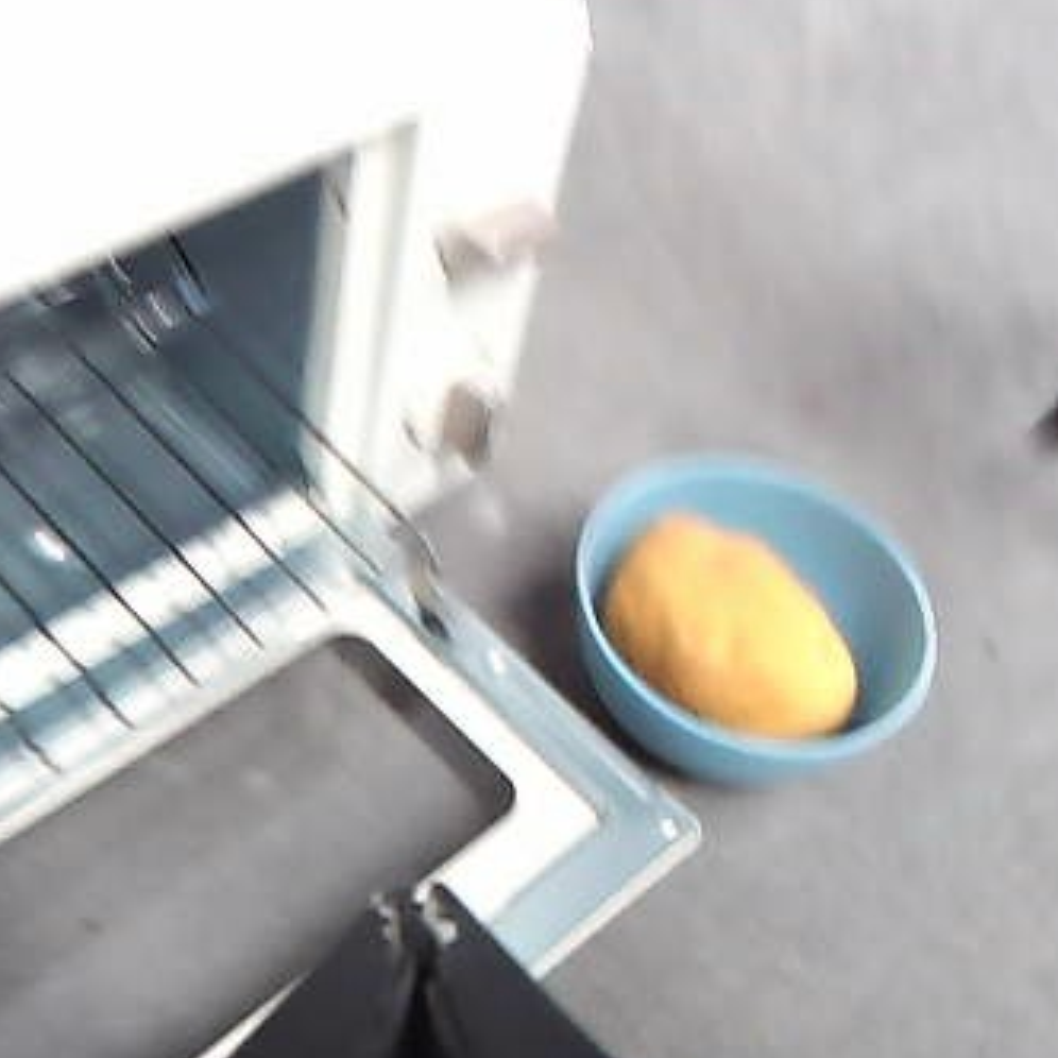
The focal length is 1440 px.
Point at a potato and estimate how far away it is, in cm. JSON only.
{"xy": [705, 613], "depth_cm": 49.0}
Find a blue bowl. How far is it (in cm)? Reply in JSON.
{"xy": [849, 559], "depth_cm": 51.7}
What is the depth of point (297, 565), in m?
0.494
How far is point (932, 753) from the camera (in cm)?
52.1
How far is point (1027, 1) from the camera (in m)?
0.835
